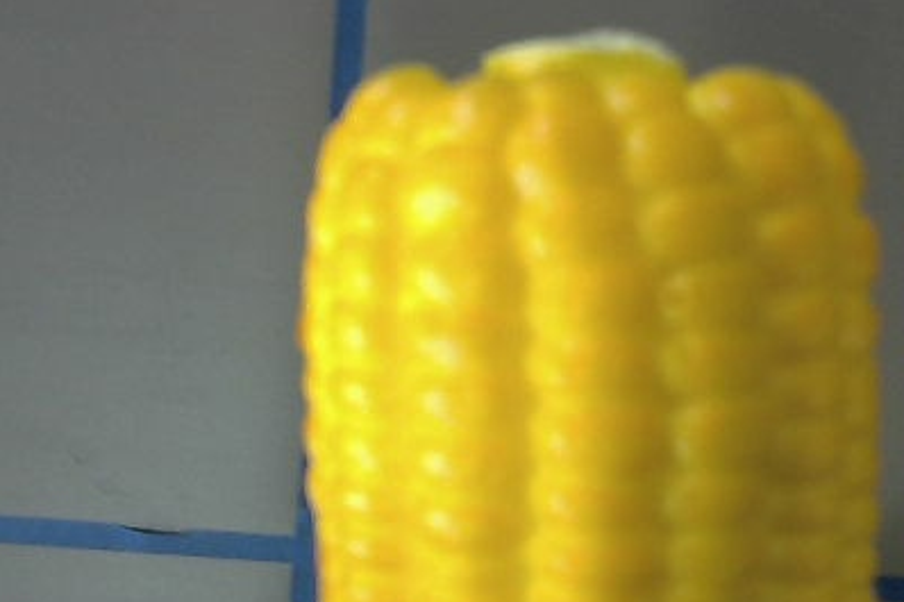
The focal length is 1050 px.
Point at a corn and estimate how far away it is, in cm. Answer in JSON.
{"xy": [589, 330], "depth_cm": 8.2}
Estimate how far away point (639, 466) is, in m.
0.083
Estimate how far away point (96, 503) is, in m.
0.352
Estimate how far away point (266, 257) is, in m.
0.343
